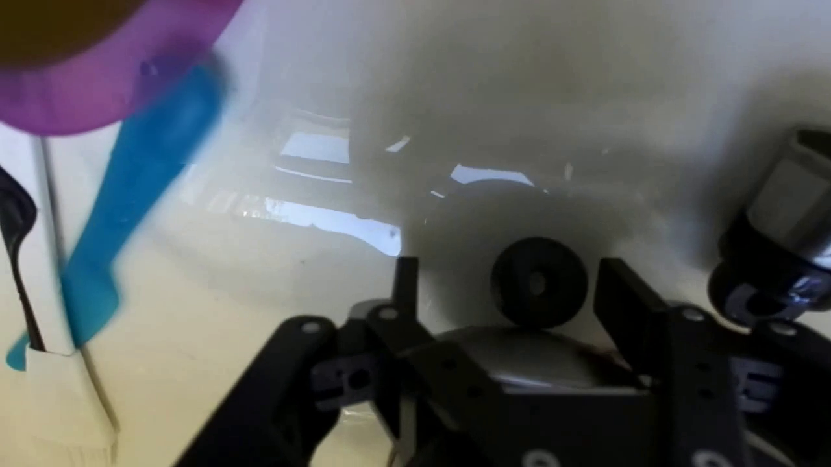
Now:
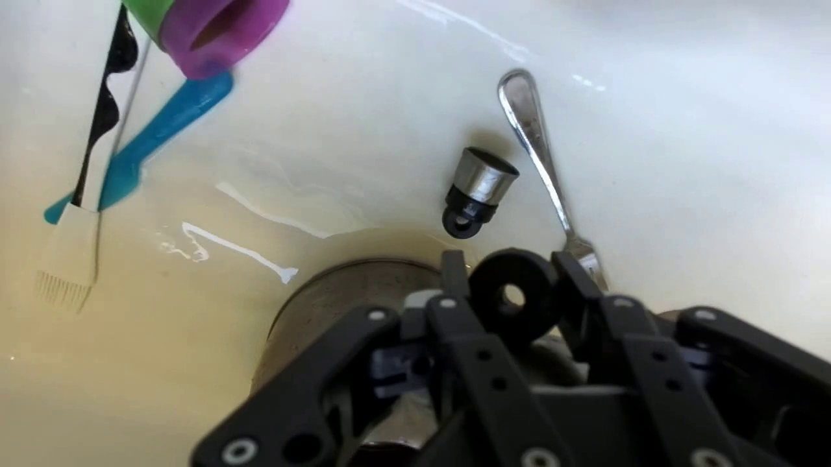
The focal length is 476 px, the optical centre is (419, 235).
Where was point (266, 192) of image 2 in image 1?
[339, 281]
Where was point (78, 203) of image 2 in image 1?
[41, 347]
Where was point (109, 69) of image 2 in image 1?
out of view
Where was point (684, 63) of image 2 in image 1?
out of view
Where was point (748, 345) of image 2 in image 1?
on the gripper
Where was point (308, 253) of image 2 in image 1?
hidden
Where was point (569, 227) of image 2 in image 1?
out of view
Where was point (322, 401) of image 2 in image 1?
on the gripper
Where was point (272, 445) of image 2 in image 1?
on the gripper
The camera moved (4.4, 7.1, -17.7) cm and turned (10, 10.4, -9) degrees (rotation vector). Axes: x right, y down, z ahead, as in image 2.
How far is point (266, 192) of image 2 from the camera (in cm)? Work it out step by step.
Same point in image 1: (339, 281)
Lens distortion: small
With the camera's turn undone = (339, 281) rotated by (-10, -10.4, 9) degrees = (229, 350)
Disparity in y = 350 − 192 = 158 px
Pixels from centre = 350 − 235 = 115 px
Depth = (focal length × move down − pixels from centre × move ahead) ÷ disparity = (476 × 7.1 − 115 × (-17.7)) ÷ 158 = (3379.6 − (-2035.5)) ÷ 158 = 5415.1 ÷ 158 = 34.3 cm
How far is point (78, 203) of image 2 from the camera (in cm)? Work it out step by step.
Same point in image 1: (41, 347)
Lens distortion: small
With the camera's turn undone = (41, 347) rotated by (-10, -10.4, 9) degrees = (-179, 386)
Disparity in x = -179 − 78 = -257 px
Pixels from centre = -179 − 419 = -598 px
Depth = (focal length × move right − pixels from centre × move ahead) ÷ disparity = (476 × 4.4 − (-598) × (-17.7)) ÷ (-257) = (2094.4 − 10584.6) ÷ (-257) = -8490.2 ÷ (-257) = 33.0 cm
